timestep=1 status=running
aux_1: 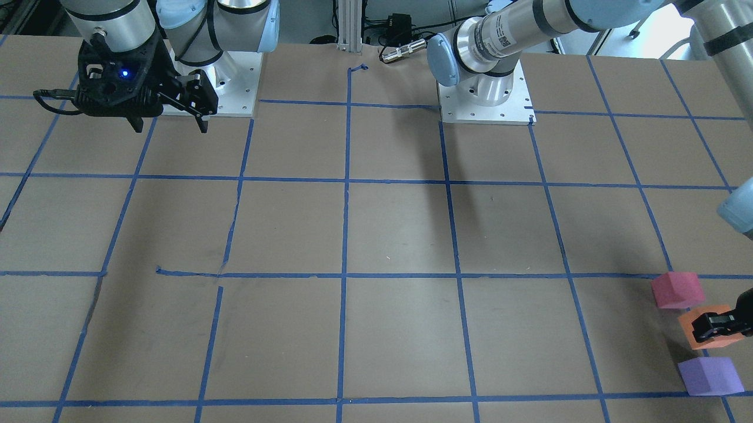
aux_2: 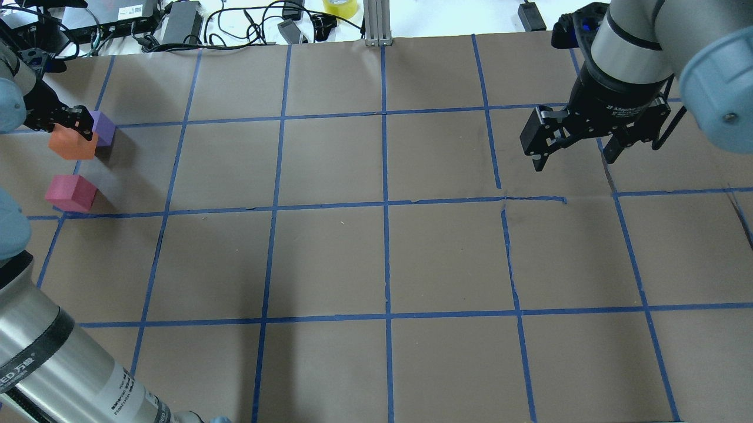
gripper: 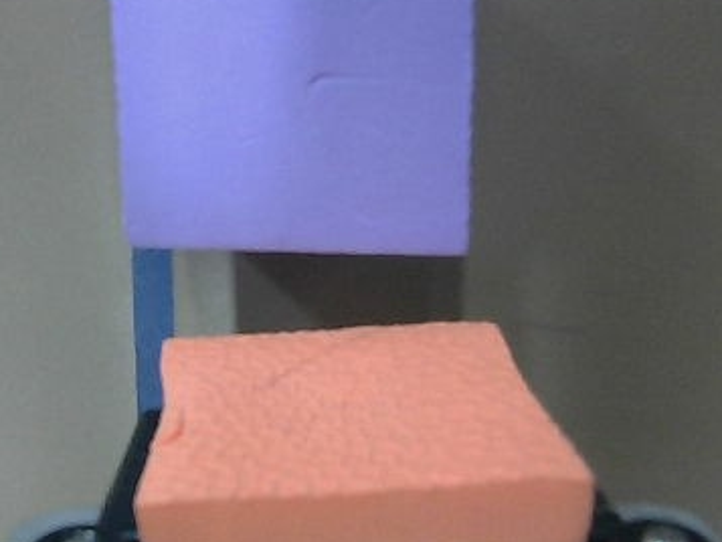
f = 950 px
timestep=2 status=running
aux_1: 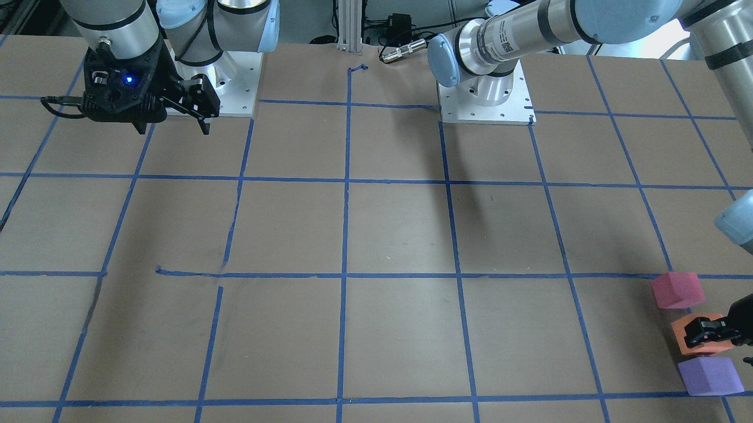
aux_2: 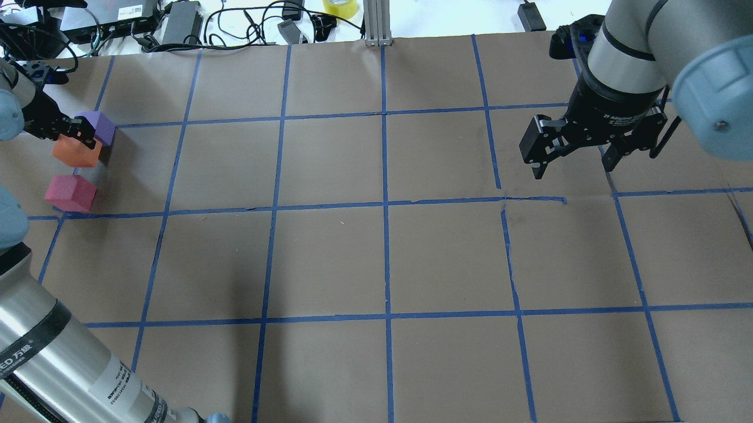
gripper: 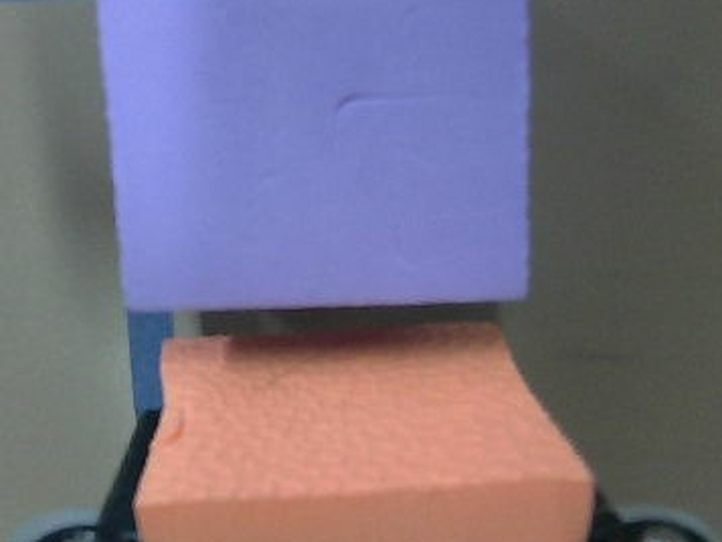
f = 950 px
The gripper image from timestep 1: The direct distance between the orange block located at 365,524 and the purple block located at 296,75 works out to 7.7 cm.
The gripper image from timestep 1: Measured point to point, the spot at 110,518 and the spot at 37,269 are 13.3 cm apart.
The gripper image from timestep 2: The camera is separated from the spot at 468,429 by 12.9 cm.
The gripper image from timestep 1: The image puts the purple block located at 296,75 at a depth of 15.9 cm.
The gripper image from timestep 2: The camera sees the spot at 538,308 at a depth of 20.8 cm.
